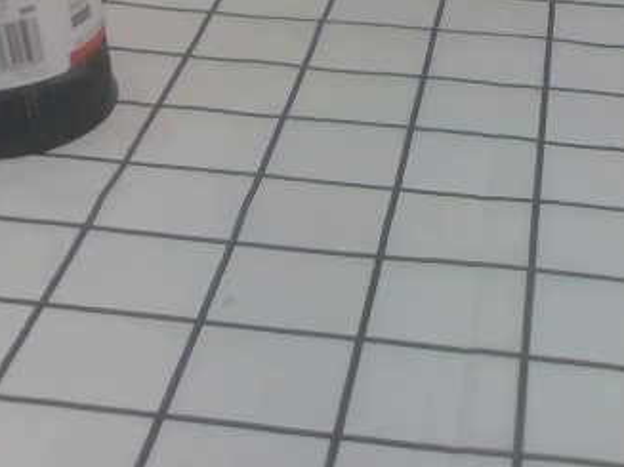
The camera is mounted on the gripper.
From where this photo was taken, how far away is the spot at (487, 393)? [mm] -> Approximately 317 mm
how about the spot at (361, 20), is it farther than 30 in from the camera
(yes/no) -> No
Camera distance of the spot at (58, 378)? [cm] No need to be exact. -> Approximately 33 cm
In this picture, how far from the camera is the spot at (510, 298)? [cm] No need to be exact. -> Approximately 35 cm
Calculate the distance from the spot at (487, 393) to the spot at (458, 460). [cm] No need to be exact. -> Approximately 3 cm
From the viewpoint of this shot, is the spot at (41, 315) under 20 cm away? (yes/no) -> No
